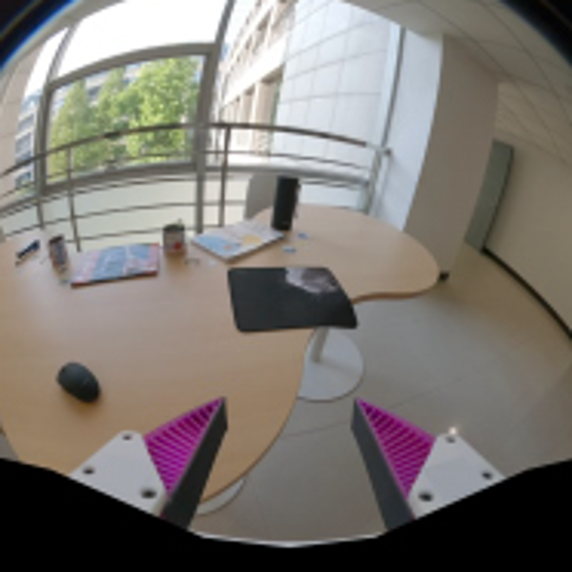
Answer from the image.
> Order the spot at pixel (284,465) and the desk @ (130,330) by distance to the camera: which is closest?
The desk @ (130,330)
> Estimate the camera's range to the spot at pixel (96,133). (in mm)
Roughly 1394 mm
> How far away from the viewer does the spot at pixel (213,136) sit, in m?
Roughly 1.738 m
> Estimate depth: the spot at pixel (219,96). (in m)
Roughly 1.621 m
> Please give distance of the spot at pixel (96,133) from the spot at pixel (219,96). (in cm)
Roughly 100.6 cm
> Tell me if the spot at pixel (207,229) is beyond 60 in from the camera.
Yes
